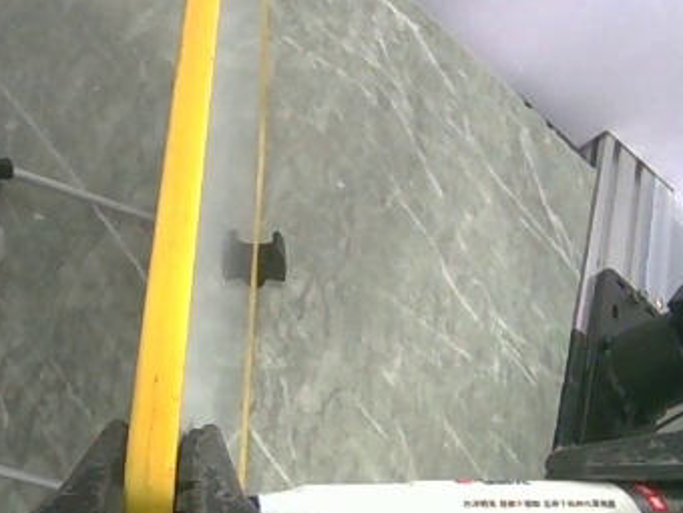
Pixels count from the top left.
> Tell me the distance from the viewpoint to pixel <643, 369>.
1: 24.7 inches
2: 37.1 inches
1
> Tell me the distance from the viewpoint to pixel <615, 121>.
1: 34.1 inches
2: 65.4 inches
1
> Tell me the distance from the viewpoint to pixel <276, 244>.
1: 32.9 inches
2: 12.1 inches
3: 54.3 inches
4: 19.9 inches
4
> Tell me the distance from the viewpoint to pixel <543, 131>.
1: 90.7 inches
2: 31.5 inches
3: 53.4 inches
4: 18.5 inches
2
> Tell me the distance from the viewpoint to pixel <296, 91>.
1: 23.7 inches
2: 51.8 inches
3: 10.8 inches
4: 4.9 inches
1
> Tell me the distance from the viewpoint to pixel <215, 25>.
1: 6.0 inches
2: 3.5 inches
1
> does pixel <354, 198> exceed 30 inches in distance from the camera
1: Yes
2: No
2
> Based on this photo, what's the distance between pixel <543, 131> and pixel <643, 369>?
1: 5.7 inches
2: 10.0 inches
3: 3.2 inches
2
